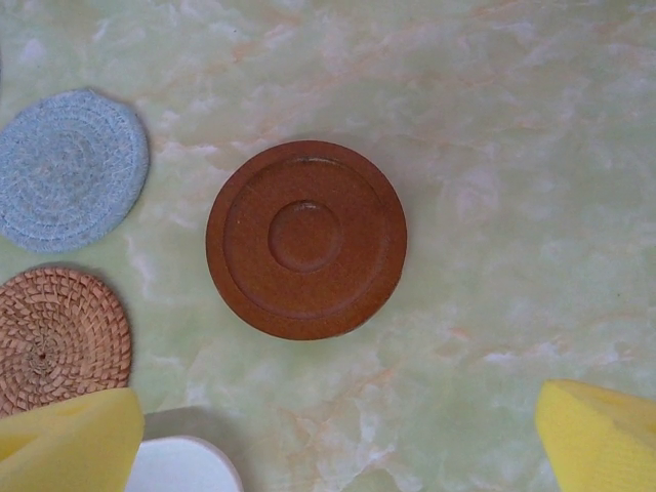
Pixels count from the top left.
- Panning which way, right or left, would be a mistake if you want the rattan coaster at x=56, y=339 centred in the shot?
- Right
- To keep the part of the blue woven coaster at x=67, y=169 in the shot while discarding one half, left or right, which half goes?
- Right
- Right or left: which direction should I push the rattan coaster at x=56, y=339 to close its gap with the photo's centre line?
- Right
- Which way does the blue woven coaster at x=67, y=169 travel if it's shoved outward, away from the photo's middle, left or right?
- Left
